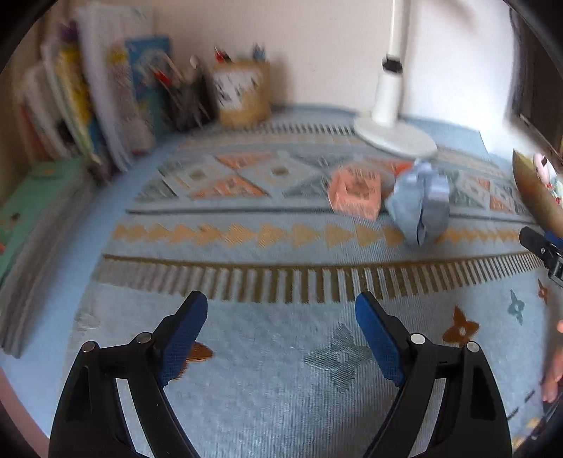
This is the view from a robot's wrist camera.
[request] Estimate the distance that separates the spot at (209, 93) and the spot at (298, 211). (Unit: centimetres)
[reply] ~32.0 centimetres.
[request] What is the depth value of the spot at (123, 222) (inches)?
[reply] ~7.4 inches.
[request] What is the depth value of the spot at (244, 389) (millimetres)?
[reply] ~97 millimetres.
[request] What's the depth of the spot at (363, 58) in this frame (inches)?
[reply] ~11.0 inches.
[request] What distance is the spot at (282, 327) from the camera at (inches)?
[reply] ~4.8 inches.
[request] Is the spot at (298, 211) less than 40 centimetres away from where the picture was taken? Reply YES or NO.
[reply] YES.
